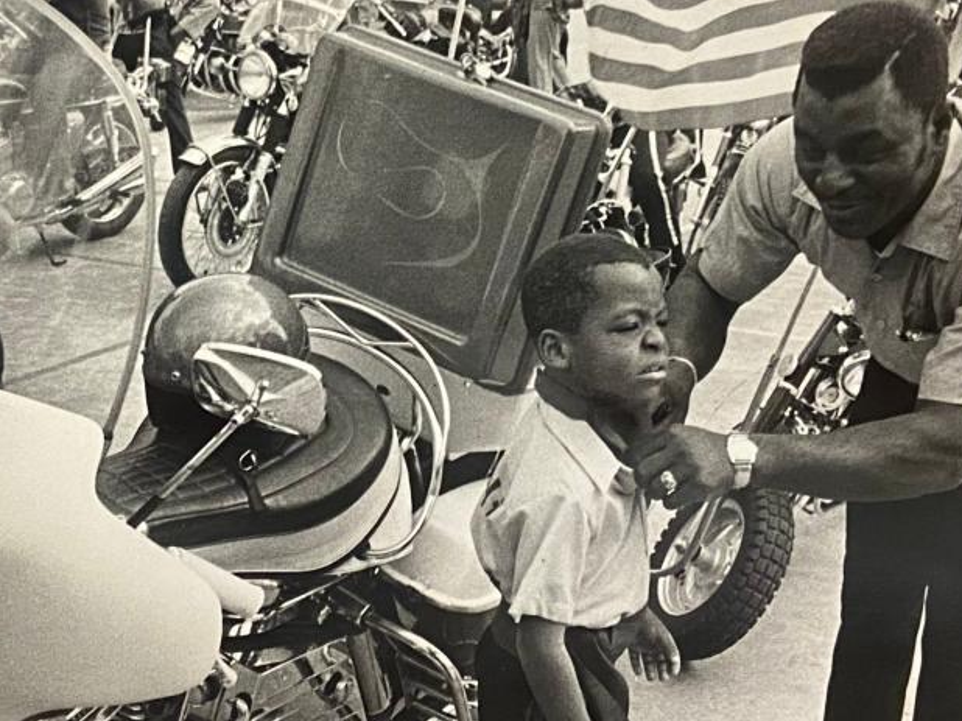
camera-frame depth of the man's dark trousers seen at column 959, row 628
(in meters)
2.66 meters.
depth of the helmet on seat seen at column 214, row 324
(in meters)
2.39 meters.
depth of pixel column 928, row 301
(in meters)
2.43 meters.
